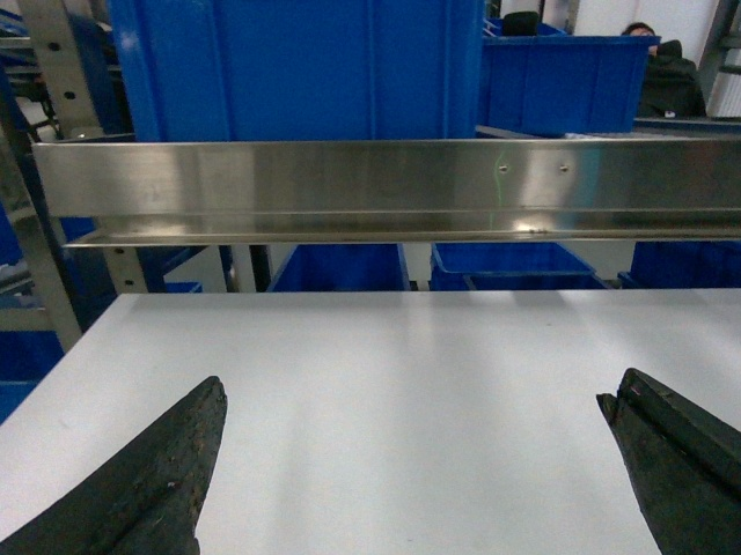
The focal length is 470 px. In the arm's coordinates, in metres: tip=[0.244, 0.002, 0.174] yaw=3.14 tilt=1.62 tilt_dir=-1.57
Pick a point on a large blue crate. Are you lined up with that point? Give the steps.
Large blue crate: pixel (296, 69)
Going straight down, the gripper lands: below the picture
Gap right in the picture: about -0.081 m
Gap up in the picture: about 0.378 m
Picture right, in the arm's axes = (cos(yaw), sin(yaw)) = (cos(3.14), sin(3.14)) = (-1.000, 0.002)
Picture up, in the arm's axes = (-sin(yaw), cos(yaw)) = (-0.002, -1.000)
Move = gap right * picture right + gap up * picture up = -0.081 * (-1.000, 0.002) + 0.378 * (-0.002, -1.000) = (0.080, -0.378) m
New position = tip + move = (0.244, 0.002) + (0.080, -0.378) = (0.324, -0.376) m
Distance to move = sqrt(0.080^2 + (-0.378)^2) = 0.386 m
Lined up (within 0.02 m)? 0.386 >= 0.02, so no
